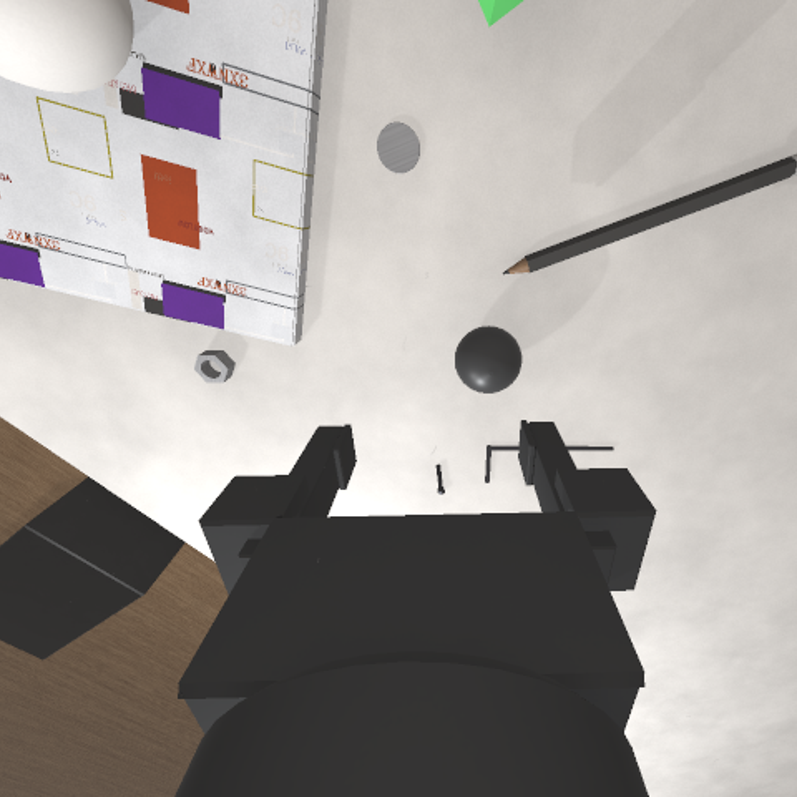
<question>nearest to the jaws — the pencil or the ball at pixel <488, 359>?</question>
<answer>Nearer: the ball</answer>
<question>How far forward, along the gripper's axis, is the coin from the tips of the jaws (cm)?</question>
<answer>6.3 centimetres more.</answer>
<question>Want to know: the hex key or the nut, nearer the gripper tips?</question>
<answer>That's the hex key.</answer>
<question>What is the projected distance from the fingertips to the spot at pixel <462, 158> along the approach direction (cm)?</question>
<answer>Approx. 6.5 centimetres.</answer>
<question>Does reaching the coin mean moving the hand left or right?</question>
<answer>The coin? left.</answer>
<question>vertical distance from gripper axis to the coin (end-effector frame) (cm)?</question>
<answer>Moving 10.9 centimetres up aligns it.</answer>
